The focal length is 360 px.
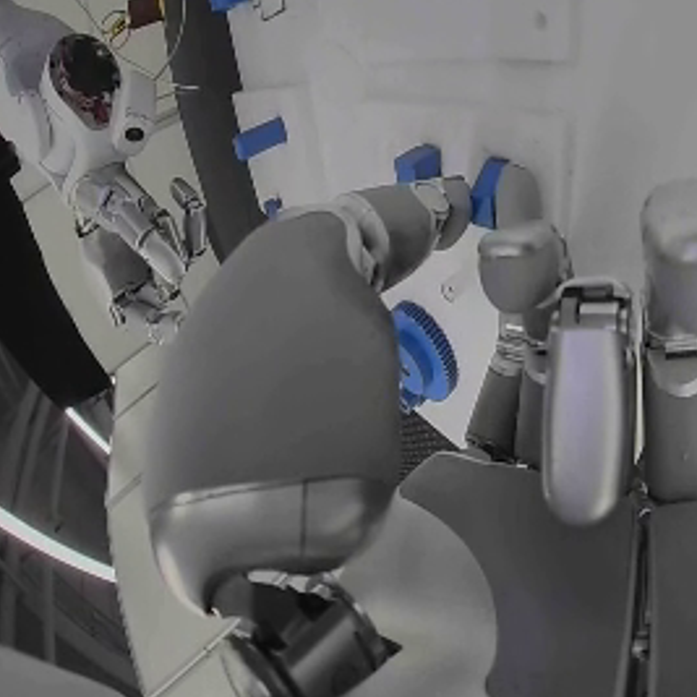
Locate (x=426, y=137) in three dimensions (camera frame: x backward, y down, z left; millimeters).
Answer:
(-147, -77, -33)

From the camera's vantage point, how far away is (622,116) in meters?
0.08

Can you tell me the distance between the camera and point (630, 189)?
0.286 ft

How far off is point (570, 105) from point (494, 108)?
0.03 m

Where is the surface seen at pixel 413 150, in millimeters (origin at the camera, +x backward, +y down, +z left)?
(-144, -70, -27)

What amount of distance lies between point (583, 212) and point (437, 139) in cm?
7.1

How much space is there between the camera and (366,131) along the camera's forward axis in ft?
0.61

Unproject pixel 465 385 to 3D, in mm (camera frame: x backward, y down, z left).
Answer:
(-220, 20, -73)

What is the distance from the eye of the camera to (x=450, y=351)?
211 millimetres

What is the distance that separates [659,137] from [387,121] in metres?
0.13

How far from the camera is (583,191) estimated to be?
4.03 inches

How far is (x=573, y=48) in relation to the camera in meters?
0.08

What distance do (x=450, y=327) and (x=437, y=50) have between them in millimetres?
123

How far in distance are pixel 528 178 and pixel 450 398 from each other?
0.516ft

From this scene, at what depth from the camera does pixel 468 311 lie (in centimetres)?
18.3

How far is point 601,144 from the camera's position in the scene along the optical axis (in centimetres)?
8.9

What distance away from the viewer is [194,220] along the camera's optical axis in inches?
10.95

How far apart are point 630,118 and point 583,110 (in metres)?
0.02
